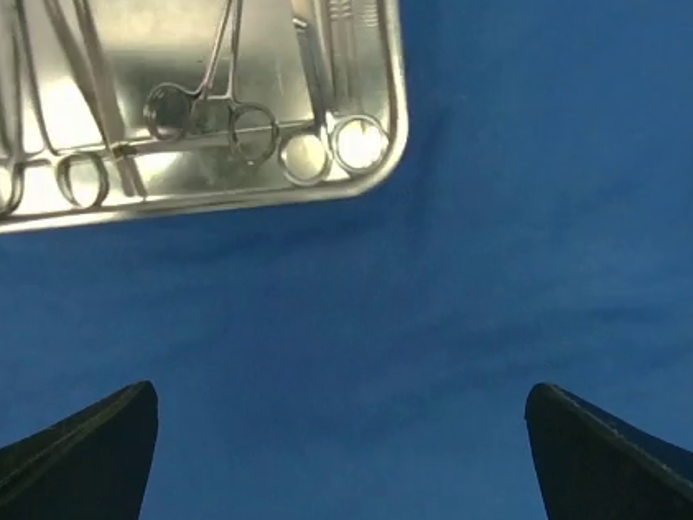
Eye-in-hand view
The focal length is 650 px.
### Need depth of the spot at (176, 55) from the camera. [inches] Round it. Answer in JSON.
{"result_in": 13}

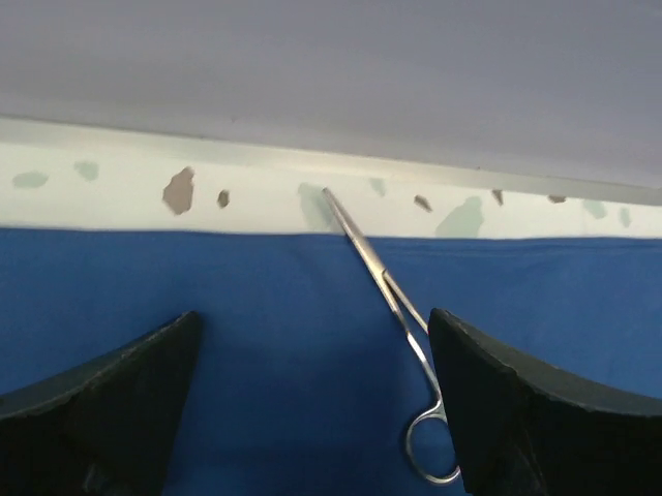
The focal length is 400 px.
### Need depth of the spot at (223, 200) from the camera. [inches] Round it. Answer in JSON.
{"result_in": 7}

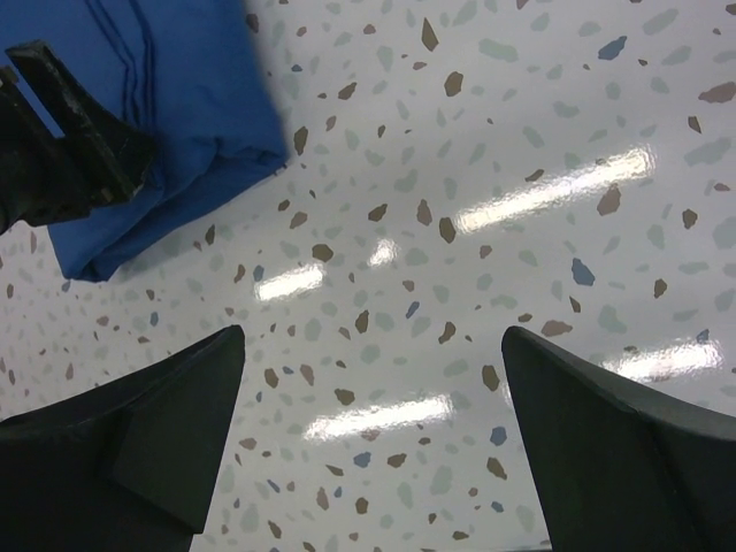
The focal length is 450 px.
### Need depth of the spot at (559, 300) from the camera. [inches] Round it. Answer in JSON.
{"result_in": 13}

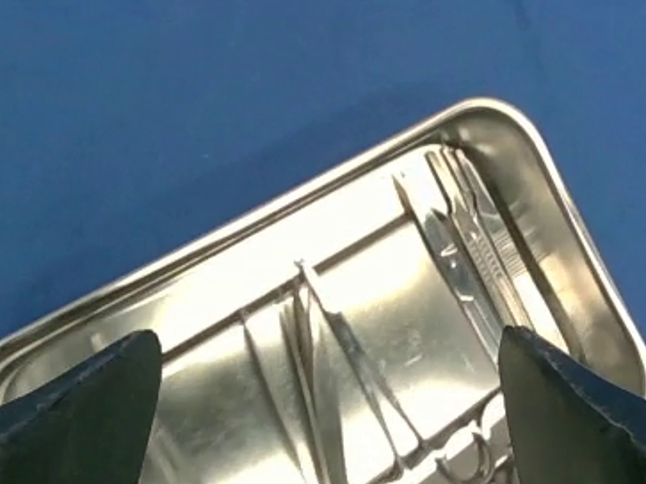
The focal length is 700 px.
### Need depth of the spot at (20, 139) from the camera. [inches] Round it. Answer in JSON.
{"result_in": 10}

